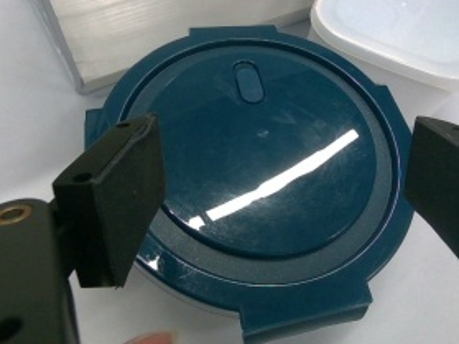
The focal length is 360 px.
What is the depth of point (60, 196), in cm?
7.0
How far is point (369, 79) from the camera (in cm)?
19.4
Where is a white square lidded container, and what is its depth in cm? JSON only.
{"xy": [407, 12], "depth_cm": 24.0}
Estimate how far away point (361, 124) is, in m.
0.178
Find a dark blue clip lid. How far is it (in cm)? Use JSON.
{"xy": [259, 196], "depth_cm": 14.9}
